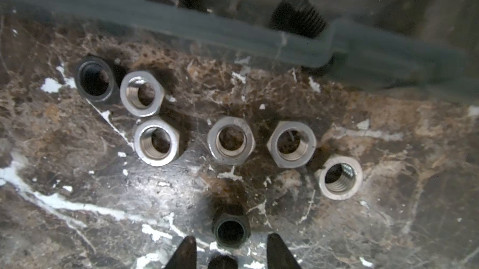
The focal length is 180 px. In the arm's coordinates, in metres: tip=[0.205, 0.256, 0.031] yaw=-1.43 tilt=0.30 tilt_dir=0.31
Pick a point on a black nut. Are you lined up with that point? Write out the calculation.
Black nut: pixel (231, 227)
Spot straight below the gripper: (231, 228)
Error right in the image ≈ 0.000 m
Error up in the image ≈ 0.000 m
Image right, in the arm's axes = (cos(yaw), sin(yaw)) = (cos(-1.43), sin(-1.43)) = (0.140, -0.990)
Image up, in the arm's axes = (-sin(yaw), cos(yaw)) = (0.990, 0.140)
Move = error right * image right + error up * image up = 0.000 * (0.140, -0.990) + 0.000 * (0.990, 0.140) = (0.000, 0.000) m
Target = tip + move = (0.205, 0.256) + (0.000, 0.000) = (0.205, 0.256) m
Length of the move = sqrt(0.000^2 + 0.000^2) = 0.000 m
Lined up (within 0.02 m)? 0.000 < 0.02, so yes
